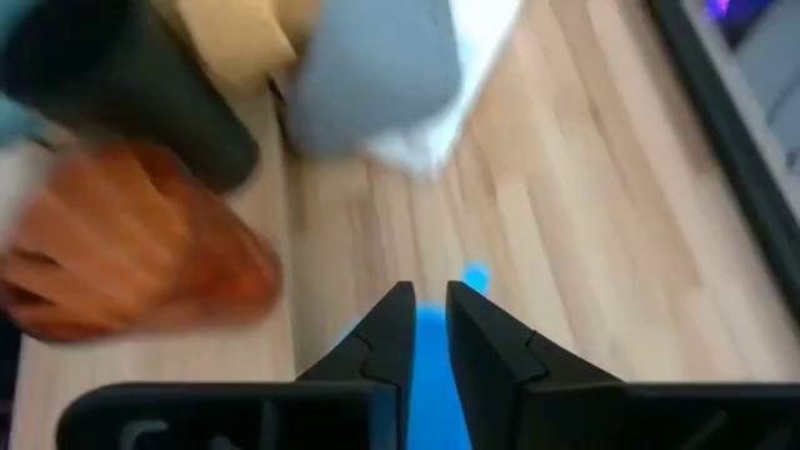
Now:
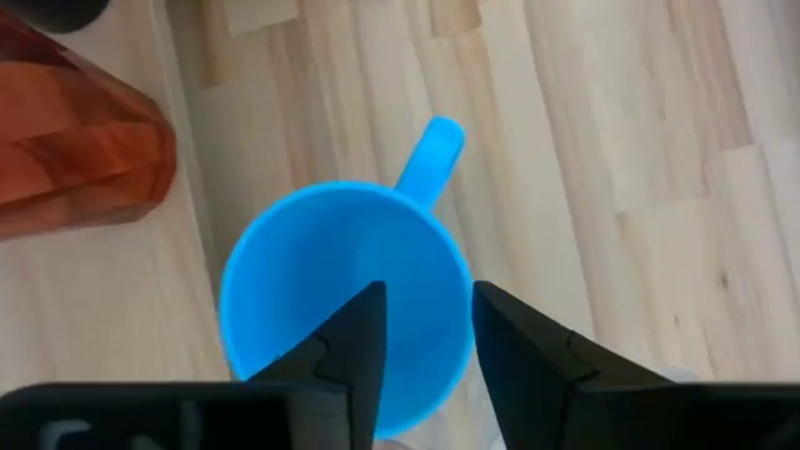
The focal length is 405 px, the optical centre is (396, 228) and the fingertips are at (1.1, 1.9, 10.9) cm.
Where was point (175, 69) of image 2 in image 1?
[286, 221]
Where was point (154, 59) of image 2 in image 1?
[275, 214]
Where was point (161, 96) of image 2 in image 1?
[276, 239]
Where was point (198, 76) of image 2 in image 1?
[295, 226]
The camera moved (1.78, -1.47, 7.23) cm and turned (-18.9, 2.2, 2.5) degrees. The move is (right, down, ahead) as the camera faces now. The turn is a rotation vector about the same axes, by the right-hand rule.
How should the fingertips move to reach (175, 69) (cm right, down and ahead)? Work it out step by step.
In image 1: (286, 221)
Lens distortion: small
Corrected for the turn = (286, 221) rotated by (18.9, -2.2, -2.5) degrees = (258, 86)
Shift in x = 258 - 175 = 83 px
Pixels from centre = 258 - 396 = -138 px
Depth = (focal length * move right - pixels from centre * move ahead) / shift = (405 * 1.78 - (-138) * 7.23) / 83 = (720.9 - (-997.74)) / 83 = 1718.64 / 83 = 20.7 cm
Right of the camera = (x - centre x) * depth / focal length = (175 - 396) * 20.7 / 405 = -11.3 cm
Down from the camera = (y - centre y) * depth / focal length = (69 - 228) * 20.7 / 405 = -8.1 cm
From the fingertips = (right, down, depth) - fingertips = (-11.3, -8.1, 20.7) - (1.1, 1.9, 10.9) = (-12.4, -10.0, 9.8) cm
Would closing now pinch that exact spot? no
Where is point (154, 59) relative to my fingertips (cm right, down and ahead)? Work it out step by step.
In image 1: (275, 214)
Lens distortion: small
Corrected for the turn = (275, 214) rotated by (18.9, -2.2, -2.5) degrees = (245, 79)
Shift in x = 245 - 154 = 91 px
Pixels from centre = 245 - 396 = -151 px
Depth = (focal length * move right - pixels from centre * move ahead) / shift = (405 * 1.78 - (-151) * 7.23) / 91 = (720.9 - (-1091.73)) / 91 = 1812.63 / 91 = 19.9 cm
Right of the camera: about -12.1 cm
Down from the camera: about -8.4 cm
From the fingertips = (right, down, depth) - fingertips = (-12.1, -8.4, 19.9) - (1.1, 1.9, 10.9) = (-13.2, -10.3, 9.0) cm
Would closing now pinch that exact spot? no
